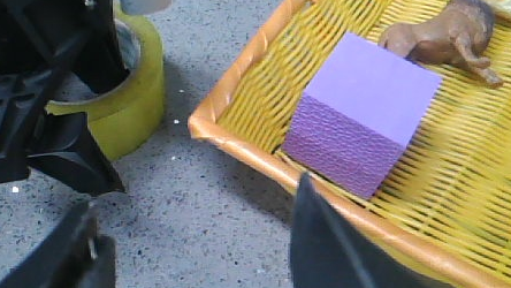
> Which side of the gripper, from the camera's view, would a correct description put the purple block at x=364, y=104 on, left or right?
right
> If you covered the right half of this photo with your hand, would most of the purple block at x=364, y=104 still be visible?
no
